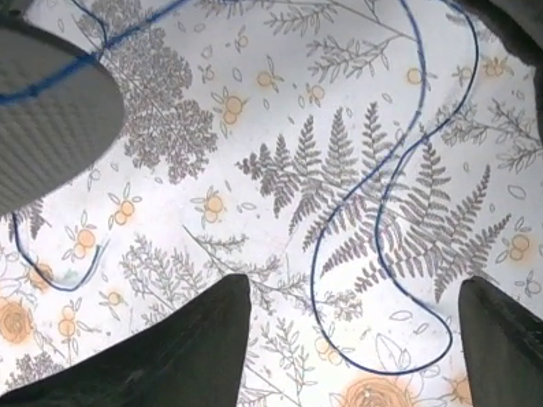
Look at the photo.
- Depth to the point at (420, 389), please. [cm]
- Approx. 31.7 centimeters
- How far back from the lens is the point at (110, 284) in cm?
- Approx. 39.4 centimeters
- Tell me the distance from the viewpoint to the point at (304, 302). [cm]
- Approx. 34.3 centimeters
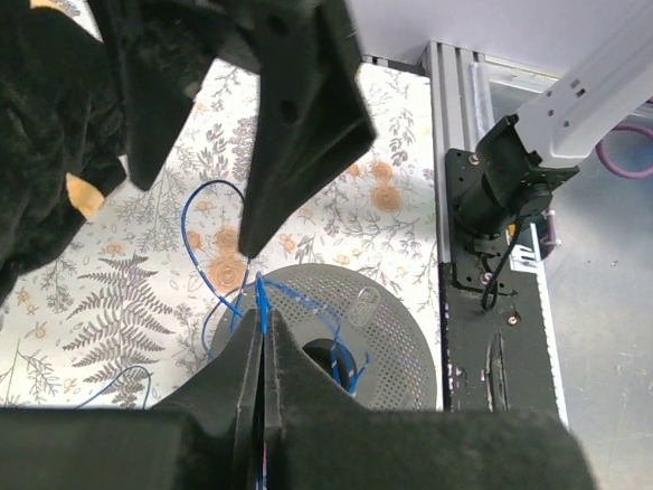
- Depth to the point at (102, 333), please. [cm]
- Approx. 43.4 centimeters
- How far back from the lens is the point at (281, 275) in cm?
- Approx. 43.9 centimeters
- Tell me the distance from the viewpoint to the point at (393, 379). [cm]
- Approx. 42.2 centimeters
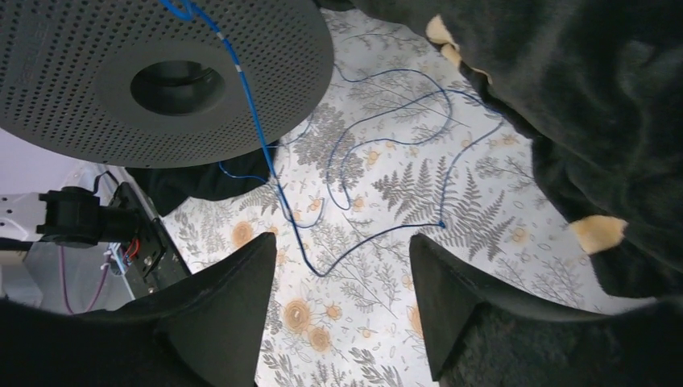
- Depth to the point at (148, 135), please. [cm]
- Approx. 24.0 centimeters
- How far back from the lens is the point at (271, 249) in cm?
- Approx. 13.8 centimeters
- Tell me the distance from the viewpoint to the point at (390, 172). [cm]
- Approx. 41.1 centimeters
